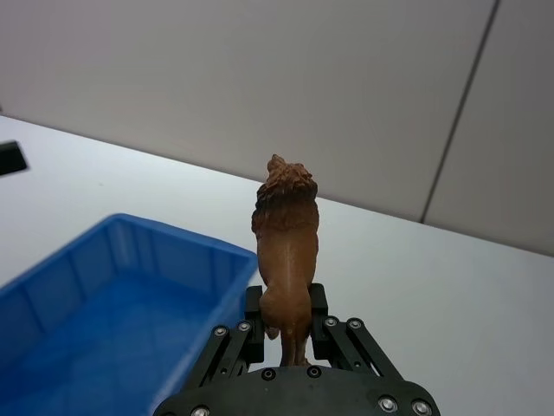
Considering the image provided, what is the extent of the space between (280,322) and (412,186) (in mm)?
426

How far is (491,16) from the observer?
384 mm

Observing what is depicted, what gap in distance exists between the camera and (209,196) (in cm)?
55.6

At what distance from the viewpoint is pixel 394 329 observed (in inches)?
13.81

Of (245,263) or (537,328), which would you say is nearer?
(245,263)

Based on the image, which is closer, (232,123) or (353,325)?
(353,325)

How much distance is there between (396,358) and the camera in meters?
0.322

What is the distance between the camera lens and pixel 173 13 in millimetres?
534

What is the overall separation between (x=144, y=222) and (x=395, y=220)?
0.366 meters

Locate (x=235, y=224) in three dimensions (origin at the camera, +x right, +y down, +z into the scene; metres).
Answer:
(-0.057, 0.024, 0.493)

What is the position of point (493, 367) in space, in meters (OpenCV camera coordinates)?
(0.206, 0.150, 0.318)

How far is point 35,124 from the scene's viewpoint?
0.766 metres

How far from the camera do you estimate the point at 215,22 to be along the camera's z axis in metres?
0.514

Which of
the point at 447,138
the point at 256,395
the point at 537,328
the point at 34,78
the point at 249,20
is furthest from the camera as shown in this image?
the point at 34,78

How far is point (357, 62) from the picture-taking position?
463 mm

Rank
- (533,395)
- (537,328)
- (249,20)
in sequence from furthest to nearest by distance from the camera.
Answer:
(249,20), (537,328), (533,395)

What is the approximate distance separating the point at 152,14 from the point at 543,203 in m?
0.642

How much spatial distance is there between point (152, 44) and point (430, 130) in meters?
0.464

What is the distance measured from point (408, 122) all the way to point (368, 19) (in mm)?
145

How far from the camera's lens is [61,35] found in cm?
63.0

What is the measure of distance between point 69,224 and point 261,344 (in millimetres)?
429

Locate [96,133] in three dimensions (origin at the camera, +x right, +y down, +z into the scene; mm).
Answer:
(-381, -161, 723)

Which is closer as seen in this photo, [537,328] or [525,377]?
[525,377]
